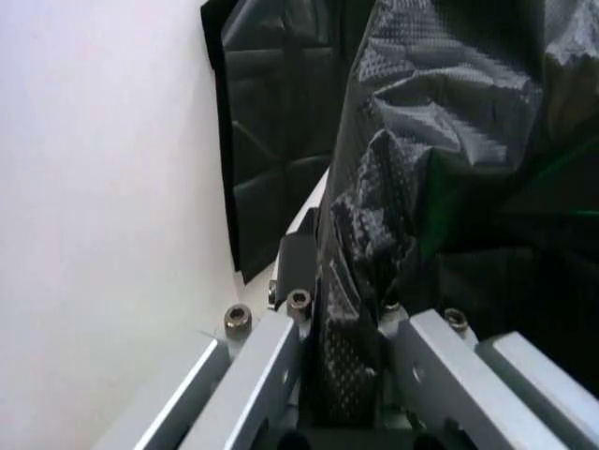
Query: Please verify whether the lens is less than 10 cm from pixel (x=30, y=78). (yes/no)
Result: no
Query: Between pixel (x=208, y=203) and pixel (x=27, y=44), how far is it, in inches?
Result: 8.7 in
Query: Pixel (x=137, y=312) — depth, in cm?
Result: 41.5 cm
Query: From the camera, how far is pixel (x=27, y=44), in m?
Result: 0.288 m
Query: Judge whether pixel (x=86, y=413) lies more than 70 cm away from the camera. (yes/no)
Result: no
